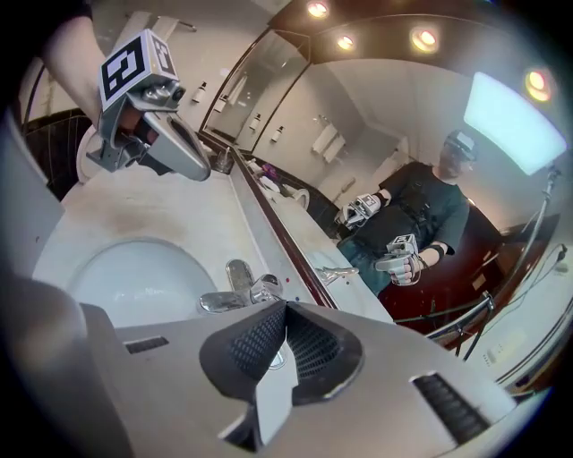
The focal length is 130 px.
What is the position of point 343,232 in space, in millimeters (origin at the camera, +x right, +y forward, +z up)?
(916, 2134, -15)

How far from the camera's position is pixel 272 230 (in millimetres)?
387

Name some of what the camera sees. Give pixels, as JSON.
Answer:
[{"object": "faucet", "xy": [234, 291]}]

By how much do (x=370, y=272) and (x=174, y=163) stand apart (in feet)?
2.888

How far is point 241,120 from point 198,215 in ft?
3.781

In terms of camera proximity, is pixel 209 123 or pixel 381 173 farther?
pixel 381 173

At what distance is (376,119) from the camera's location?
128.8 centimetres

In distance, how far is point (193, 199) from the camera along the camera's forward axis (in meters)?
0.428

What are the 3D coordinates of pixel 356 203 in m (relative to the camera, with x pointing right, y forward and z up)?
(0.283, 0.514, 0.114)

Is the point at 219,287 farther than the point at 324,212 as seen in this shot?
No

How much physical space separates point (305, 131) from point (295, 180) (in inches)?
23.86

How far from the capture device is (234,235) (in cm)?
41.8

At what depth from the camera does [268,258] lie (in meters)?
0.394

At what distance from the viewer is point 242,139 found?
1.112 m

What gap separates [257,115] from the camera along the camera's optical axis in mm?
1008

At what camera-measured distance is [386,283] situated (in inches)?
25.59

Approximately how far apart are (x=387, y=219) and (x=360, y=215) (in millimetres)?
284

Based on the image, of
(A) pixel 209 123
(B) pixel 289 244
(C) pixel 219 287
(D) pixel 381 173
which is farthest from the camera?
(D) pixel 381 173
